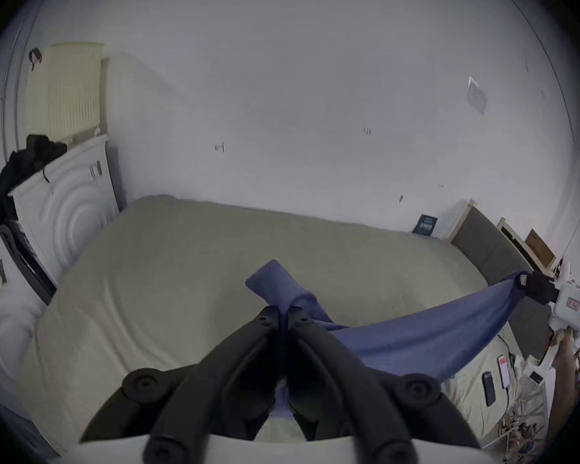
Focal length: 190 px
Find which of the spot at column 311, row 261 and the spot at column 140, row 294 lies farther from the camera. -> The spot at column 311, row 261, by depth.
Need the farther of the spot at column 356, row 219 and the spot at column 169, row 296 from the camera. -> I'd go with the spot at column 356, row 219.
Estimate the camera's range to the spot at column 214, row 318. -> It's about 443mm away.
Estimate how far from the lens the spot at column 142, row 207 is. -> It's roughly 729mm from the lens.
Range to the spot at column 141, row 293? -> That's 425mm.
